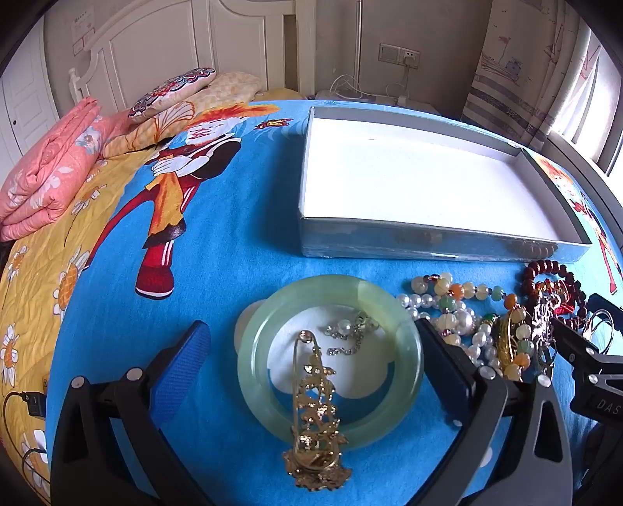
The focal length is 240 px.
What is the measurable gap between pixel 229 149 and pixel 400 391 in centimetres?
24.7

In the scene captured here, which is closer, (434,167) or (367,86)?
(434,167)

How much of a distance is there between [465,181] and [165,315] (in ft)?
0.870

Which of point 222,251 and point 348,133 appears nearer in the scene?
point 222,251

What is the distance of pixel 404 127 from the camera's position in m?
0.219

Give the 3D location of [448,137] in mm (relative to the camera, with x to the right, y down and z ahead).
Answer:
(158, -137, 218)

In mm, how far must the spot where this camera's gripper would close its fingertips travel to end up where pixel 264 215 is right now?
77

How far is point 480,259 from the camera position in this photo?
13.1 cm

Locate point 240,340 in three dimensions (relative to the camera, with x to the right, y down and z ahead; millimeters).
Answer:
(-35, 42, 111)

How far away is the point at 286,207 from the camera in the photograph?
165 millimetres

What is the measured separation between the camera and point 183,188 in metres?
0.185

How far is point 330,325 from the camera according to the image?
0.378 ft

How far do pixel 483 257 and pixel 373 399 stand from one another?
0.371ft

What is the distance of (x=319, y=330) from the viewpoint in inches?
4.49

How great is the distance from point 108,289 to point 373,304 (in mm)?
172

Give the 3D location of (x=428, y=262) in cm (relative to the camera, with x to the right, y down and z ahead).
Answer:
(7.2, 0.4, 13.6)

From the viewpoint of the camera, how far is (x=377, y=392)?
94 millimetres

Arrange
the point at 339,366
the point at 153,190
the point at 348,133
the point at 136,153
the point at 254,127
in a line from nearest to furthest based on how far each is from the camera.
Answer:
1. the point at 339,366
2. the point at 153,190
3. the point at 348,133
4. the point at 254,127
5. the point at 136,153

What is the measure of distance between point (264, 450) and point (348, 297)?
8.1cm

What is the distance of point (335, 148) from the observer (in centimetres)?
21.1

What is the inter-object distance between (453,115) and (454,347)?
1.184m

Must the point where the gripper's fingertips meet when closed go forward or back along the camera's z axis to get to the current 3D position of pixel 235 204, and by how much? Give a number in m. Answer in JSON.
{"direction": "forward", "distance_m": 0.038}

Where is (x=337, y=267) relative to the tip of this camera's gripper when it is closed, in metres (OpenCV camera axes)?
(0.015, -0.029, 0.005)

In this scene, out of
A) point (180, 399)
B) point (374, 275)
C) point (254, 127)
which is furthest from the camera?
point (254, 127)

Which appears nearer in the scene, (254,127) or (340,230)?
(340,230)

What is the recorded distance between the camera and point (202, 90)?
62.7 cm

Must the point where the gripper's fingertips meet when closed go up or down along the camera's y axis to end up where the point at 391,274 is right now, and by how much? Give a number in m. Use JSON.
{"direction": "up", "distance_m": 0.024}
